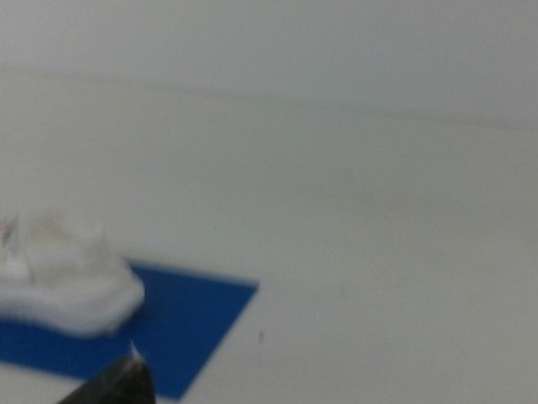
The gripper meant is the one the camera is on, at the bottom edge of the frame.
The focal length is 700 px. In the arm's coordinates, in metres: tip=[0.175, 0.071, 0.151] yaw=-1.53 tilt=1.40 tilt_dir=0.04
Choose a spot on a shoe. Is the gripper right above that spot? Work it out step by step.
Shoe: at (40, 270)
Spot straight below the gripper: below the image
Gap right in the image ≈ -0.160 m
Gap up in the image ≈ 0.220 m
Image right, in the arm's axes = (cos(yaw), sin(yaw)) = (cos(-1.53), sin(-1.53)) = (0.041, -0.999)
Image up, in the arm's axes = (-sin(yaw), cos(yaw)) = (0.999, 0.041)
Move = gap right × image right + gap up × image up = -0.160 × (0.041, -0.999) + 0.220 × (0.999, 0.041) = (0.213, 0.169) m
New position = tip + move = (0.175, 0.071) + (0.213, 0.169) = (0.388, 0.240) m
Distance to move = √(0.213² + 0.169²) = 0.272 m
Lined up (within 0.02 m)? 0.272 ≥ 0.02, so no
